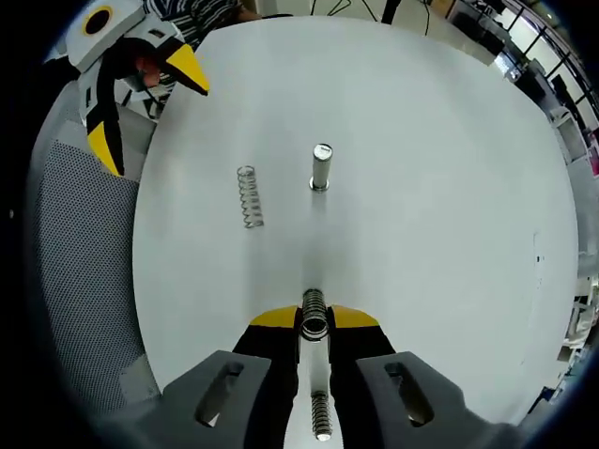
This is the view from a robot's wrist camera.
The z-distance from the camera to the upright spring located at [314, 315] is 11.3 cm.
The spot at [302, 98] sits 18.3 cm from the camera.
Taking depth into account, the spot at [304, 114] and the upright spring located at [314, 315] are 18.0 cm apart.
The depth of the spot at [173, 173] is 17.6 cm.
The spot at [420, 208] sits 15.8 cm from the camera.
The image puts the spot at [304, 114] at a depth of 17.9 cm.
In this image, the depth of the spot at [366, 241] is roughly 15.6 cm.
